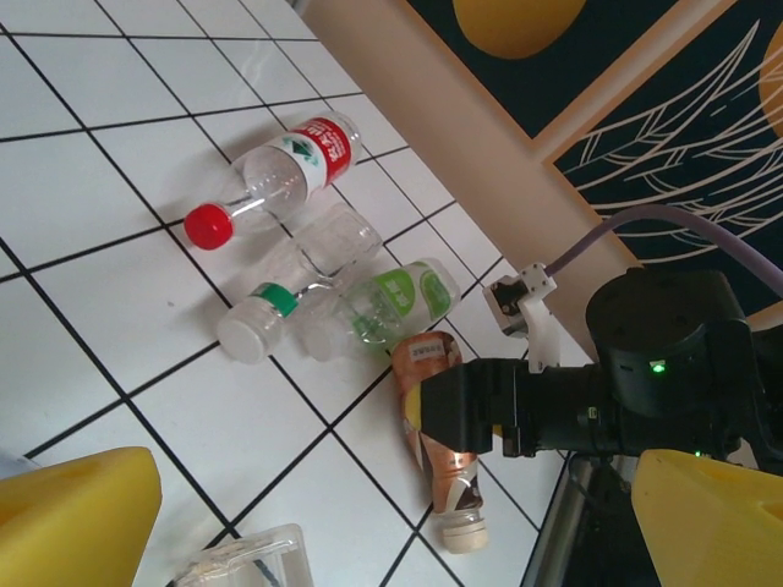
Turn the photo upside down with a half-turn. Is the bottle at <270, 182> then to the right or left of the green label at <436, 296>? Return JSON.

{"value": "right"}

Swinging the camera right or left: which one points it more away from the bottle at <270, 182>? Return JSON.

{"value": "right"}

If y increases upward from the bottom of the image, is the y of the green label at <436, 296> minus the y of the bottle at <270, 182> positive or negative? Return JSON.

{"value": "negative"}

